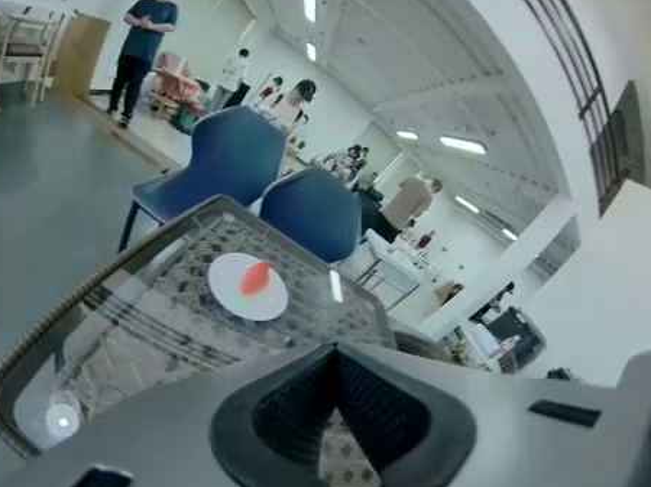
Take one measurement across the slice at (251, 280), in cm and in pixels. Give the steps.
True size ≈ 6.5 cm
Edges: (240, 288), (271, 268)
Size in pixels = √((271 − 240)² + (288 − 268)²) = 37 px
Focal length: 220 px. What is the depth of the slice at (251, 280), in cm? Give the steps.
Depth = focal length × true size ÷ size in pixels = 220 × 6.5 ÷ 37 = 38.6 cm
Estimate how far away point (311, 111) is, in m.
4.88
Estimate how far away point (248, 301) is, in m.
0.36
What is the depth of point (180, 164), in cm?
207.3
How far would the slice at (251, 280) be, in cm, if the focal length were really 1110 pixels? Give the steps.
Depth = focal length × true size ÷ size in pixels = 1110 × 6.5 ÷ 37 = 195.0 cm
